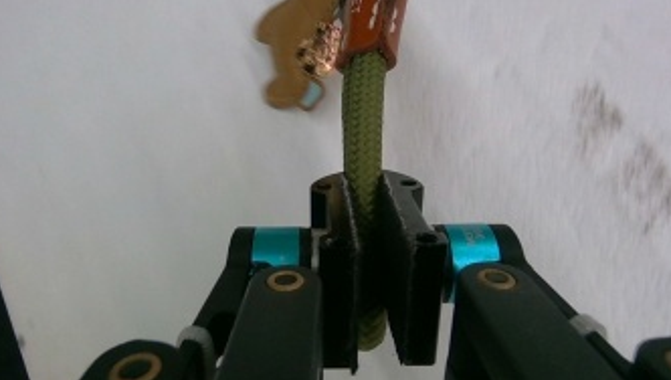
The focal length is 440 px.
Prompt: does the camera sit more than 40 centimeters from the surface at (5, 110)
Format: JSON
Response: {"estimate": false}

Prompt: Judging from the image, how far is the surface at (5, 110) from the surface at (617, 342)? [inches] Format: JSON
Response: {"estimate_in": 9.3}

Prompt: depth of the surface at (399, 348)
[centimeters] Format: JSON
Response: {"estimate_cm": 8.5}

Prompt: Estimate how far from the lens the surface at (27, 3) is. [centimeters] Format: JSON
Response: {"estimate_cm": 18.9}

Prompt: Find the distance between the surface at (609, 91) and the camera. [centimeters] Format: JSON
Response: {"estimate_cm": 16.0}

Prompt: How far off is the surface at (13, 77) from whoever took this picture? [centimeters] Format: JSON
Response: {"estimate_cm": 17.8}

